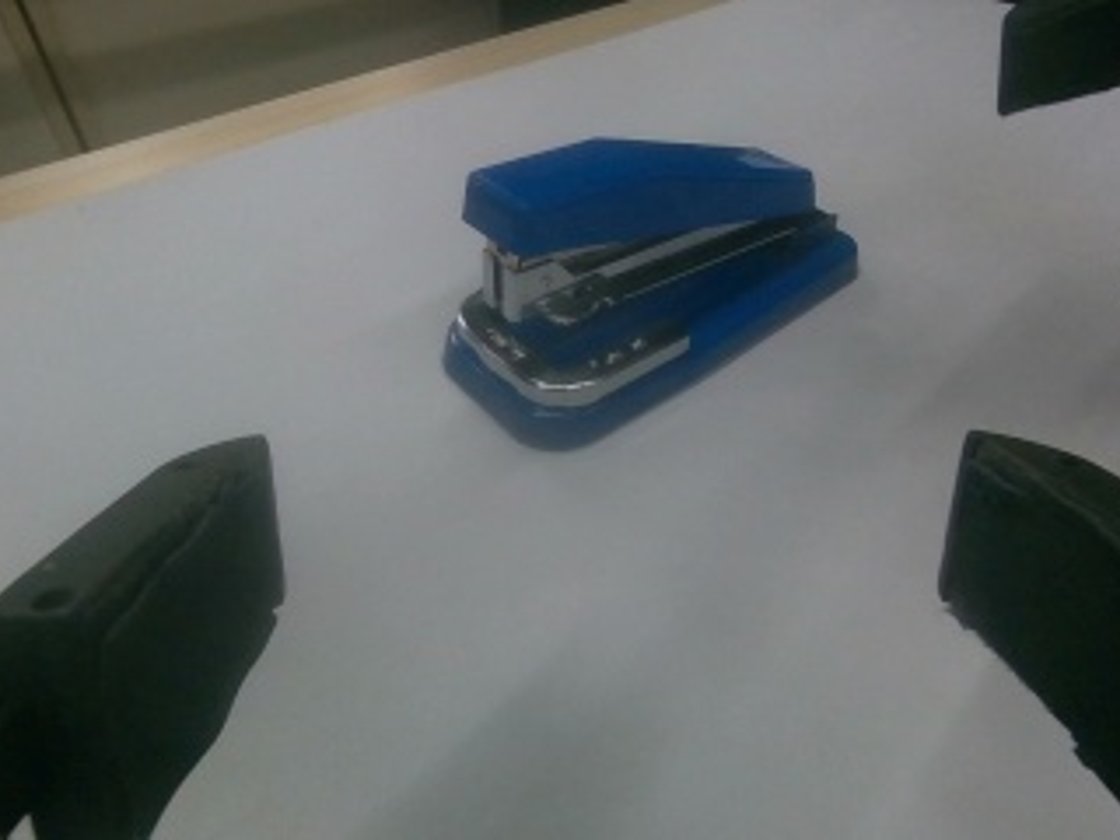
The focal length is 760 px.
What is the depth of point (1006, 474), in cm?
8.1
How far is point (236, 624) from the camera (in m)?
0.078
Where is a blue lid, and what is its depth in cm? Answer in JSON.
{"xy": [600, 190], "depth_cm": 17.7}
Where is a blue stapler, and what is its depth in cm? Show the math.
Location: (666, 246)
Endpoints: (444, 360), (778, 160)
Size in the image = sqrt((778 - 444)**2 + (360 - 160)**2) = 389 px
Physical size ~ 11.1 cm
Depth = focal length * physical size / size in the image = 760 * 11.1 / 389 = 21.7 cm
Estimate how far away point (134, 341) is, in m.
0.228
